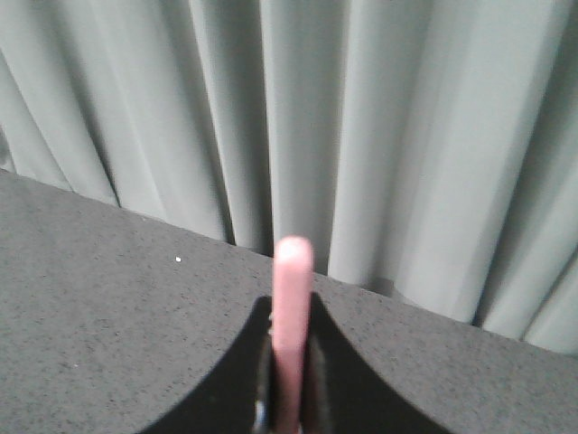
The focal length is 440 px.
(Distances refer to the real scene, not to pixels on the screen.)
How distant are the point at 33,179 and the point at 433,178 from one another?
0.676m

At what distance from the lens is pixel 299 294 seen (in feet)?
0.275

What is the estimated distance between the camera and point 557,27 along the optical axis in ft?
1.056

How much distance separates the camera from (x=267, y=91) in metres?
0.464

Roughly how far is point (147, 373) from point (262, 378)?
0.468 m

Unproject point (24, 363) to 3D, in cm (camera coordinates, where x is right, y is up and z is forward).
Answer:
(-29.2, -17.6, 50.2)

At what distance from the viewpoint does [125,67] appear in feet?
1.714

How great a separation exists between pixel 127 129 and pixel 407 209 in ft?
1.275

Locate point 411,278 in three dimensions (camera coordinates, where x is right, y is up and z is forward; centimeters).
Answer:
(15.8, -9.1, 56.2)

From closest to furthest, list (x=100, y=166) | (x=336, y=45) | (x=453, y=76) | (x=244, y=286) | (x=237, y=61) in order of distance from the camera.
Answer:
(x=453, y=76) < (x=336, y=45) < (x=237, y=61) < (x=244, y=286) < (x=100, y=166)

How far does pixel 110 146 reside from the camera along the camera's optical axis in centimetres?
66.6

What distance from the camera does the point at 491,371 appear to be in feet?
1.603

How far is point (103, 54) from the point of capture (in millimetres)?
544

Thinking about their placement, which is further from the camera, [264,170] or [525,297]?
[264,170]

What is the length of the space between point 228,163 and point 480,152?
11.65 inches

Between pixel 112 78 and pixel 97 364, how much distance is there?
1.125ft

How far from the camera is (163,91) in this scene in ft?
1.721

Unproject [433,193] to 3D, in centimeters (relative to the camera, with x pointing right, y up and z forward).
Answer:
(15.7, 1.4, 47.3)

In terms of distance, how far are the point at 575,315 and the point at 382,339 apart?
0.202m

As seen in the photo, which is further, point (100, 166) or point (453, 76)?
point (100, 166)

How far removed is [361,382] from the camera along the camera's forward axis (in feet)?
0.241

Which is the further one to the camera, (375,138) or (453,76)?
(375,138)

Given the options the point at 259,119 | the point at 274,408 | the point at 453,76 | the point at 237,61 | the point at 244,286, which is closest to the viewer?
the point at 274,408
